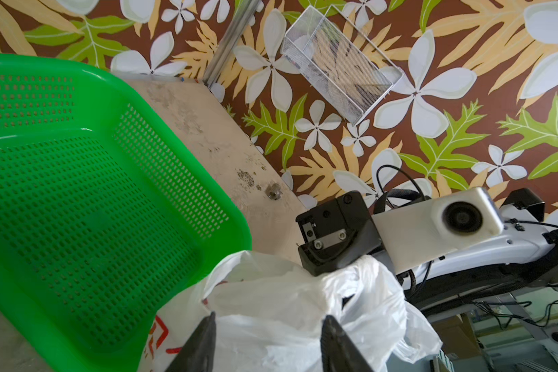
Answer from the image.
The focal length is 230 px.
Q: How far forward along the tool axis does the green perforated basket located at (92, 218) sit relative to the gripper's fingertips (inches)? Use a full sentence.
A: In the pointing direction, the distance still to close between the jaws and the green perforated basket located at (92, 218) is 8.5 in.
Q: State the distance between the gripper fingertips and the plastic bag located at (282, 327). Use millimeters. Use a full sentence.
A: From the end effector fingertips to the plastic bag located at (282, 327) it is 19 mm.
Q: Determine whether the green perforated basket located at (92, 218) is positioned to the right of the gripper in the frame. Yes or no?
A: no
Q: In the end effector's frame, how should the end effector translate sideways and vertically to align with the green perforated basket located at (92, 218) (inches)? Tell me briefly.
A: You'd move 10.1 in to the left and 3.2 in down.
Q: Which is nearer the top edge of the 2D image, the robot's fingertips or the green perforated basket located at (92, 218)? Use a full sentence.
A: The green perforated basket located at (92, 218) is closer to the top edge than the robot's fingertips.
